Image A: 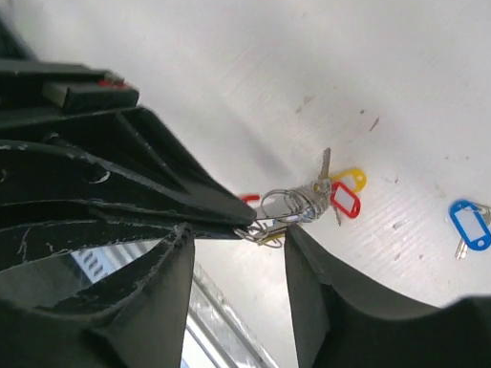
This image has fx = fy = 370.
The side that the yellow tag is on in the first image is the right.
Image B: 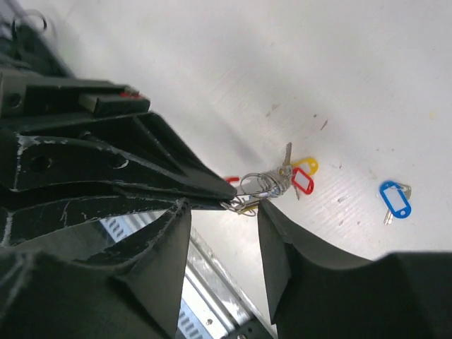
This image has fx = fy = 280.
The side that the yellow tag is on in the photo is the right.
